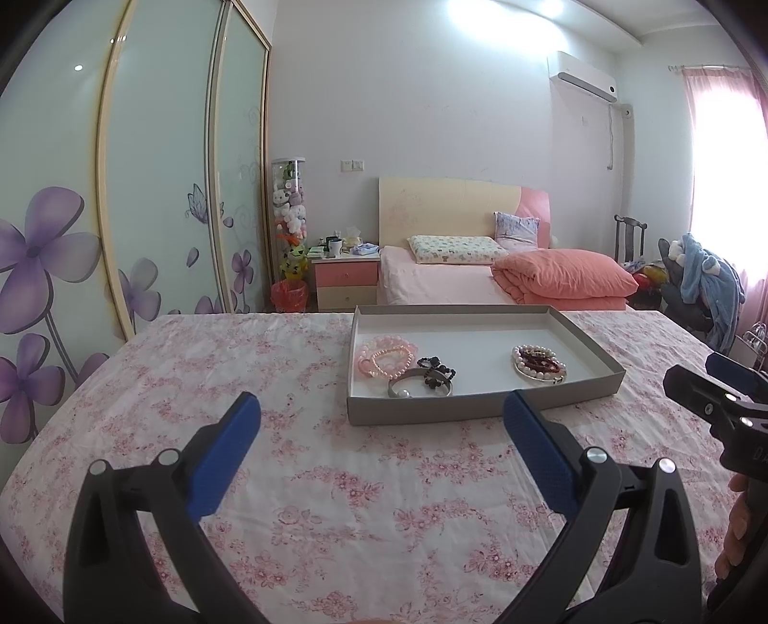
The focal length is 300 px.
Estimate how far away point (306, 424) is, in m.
0.260
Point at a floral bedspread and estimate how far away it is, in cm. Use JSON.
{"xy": [336, 504], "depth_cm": 18.2}
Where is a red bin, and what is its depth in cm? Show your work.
Pixel: (288, 295)
Opposite edges: (270, 295), (308, 295)
Size in pixels = 308 - 270 = 38 px
Actual size ~ 26.5 cm
Depth = focal length * actual size / size in pixels = 300 * 26.5 / 38 = 209.2 cm
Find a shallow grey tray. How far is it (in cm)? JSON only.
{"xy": [480, 408], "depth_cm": 25.7}
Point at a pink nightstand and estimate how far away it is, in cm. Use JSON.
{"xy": [346, 281], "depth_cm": 203.0}
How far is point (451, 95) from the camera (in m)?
1.838
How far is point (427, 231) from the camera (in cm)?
219.8
